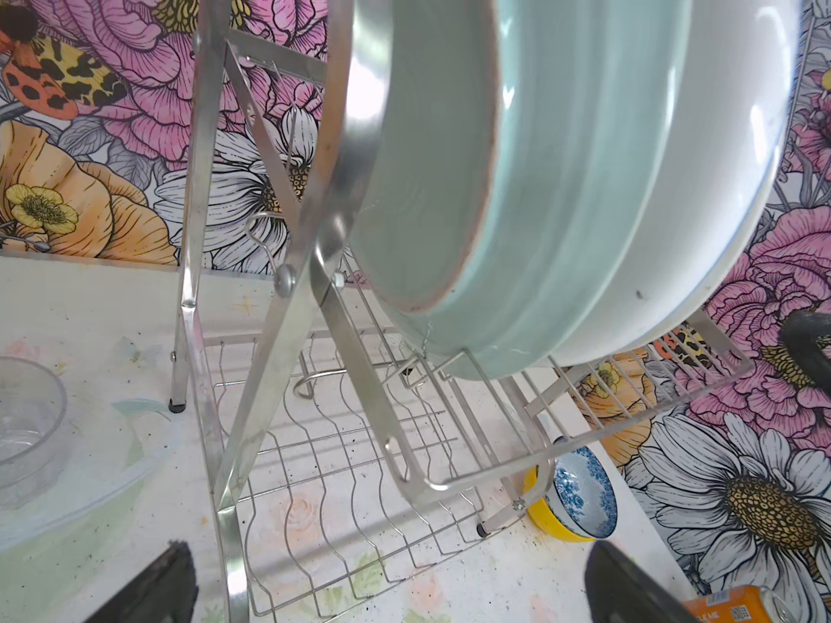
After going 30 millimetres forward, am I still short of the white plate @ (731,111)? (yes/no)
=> yes
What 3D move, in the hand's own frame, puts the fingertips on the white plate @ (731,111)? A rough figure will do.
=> It's 10 centimetres to the right, 9 centimetres up and 6 centimetres forward in the gripper's frame.
